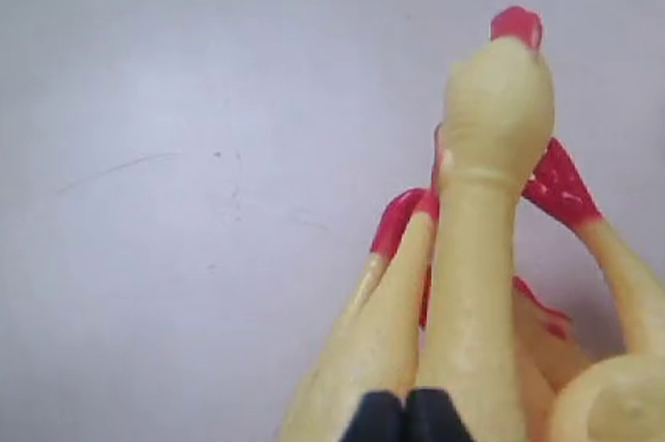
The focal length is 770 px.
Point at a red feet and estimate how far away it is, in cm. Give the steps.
Pixel: (556, 189)
Edges: (533, 202), (579, 176)
Apparent size = √((579 - 533)² + (202 - 176)²) = 53 px
Physical size ≈ 2.1 cm
Depth = focal length × physical size / apparent size = 770 × 2.1 / 53 = 30.5 cm
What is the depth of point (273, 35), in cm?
43.9
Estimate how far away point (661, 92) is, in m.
0.42
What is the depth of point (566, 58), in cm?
42.8
